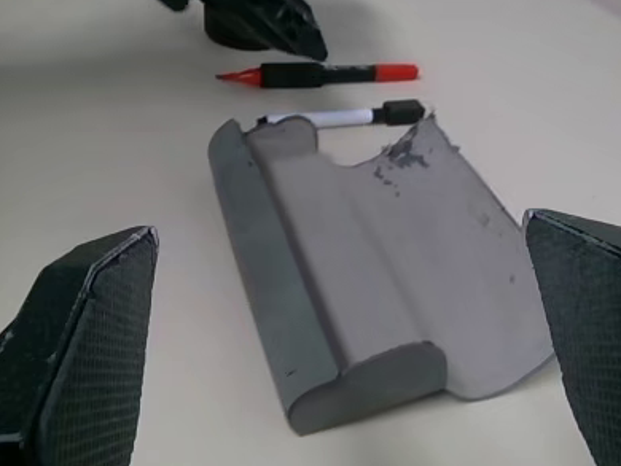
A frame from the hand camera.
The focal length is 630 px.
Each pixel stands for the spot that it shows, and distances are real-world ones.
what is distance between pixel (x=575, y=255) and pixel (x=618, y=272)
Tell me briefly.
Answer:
approx 11 millimeters
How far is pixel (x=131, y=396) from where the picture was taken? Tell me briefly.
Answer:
It's roughly 83 millimeters from the lens.
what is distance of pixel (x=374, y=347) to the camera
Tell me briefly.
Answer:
Somewhere near 236 millimeters.
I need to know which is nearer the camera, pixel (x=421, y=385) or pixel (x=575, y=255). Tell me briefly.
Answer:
The closer one is pixel (x=575, y=255).
